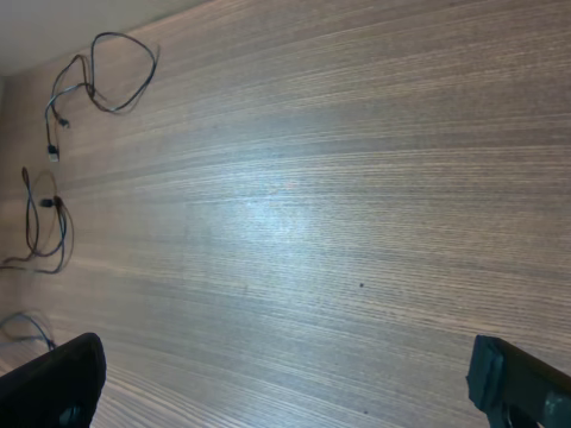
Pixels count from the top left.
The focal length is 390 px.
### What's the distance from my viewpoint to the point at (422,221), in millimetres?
around 328 millimetres

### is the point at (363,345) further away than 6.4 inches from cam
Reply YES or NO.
YES

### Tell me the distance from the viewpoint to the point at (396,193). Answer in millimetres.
around 345 millimetres

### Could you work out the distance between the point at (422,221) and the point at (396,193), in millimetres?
around 35 millimetres

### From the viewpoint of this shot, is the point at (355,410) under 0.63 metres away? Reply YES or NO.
YES

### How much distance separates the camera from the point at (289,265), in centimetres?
around 39.1 centimetres

